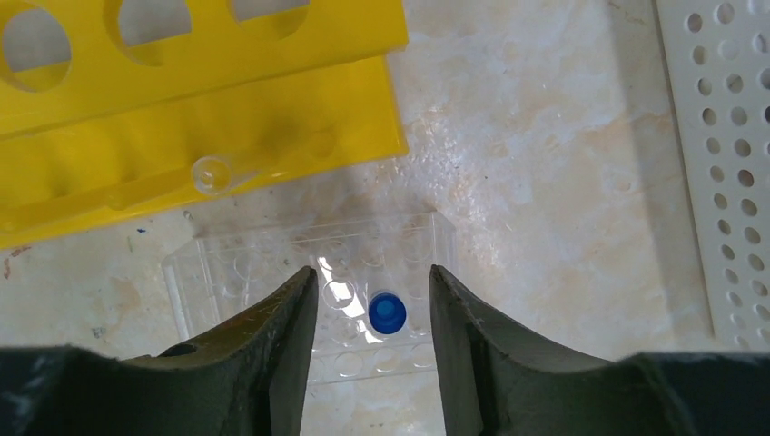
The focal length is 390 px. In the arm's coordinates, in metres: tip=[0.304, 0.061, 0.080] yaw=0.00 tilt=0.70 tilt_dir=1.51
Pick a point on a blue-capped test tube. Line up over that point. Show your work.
Blue-capped test tube: at (388, 313)
Going straight down, the gripper lands at: (374, 274)
Offset right in the image ≈ 0.003 m
Offset up in the image ≈ -0.007 m
Image right, in the arm's axes = (cos(yaw), sin(yaw)) = (cos(0.00), sin(0.00)) = (1.000, 0.000)
Image up, in the arm's axes = (-sin(yaw), cos(yaw)) = (0.000, 1.000)
Move = offset right × image right + offset up × image up = 0.003 × (1.000, 0.000) + (-0.007) × (0.000, 1.000) = (0.003, -0.007) m
New position = tip + move = (0.304, 0.061) + (0.003, -0.007) = (0.307, 0.054) m
Distance to move = √(0.003² + (-0.007)²) = 0.008 m
Already lined up (within 0.02 m)? 0.008 < 0.02, so yes
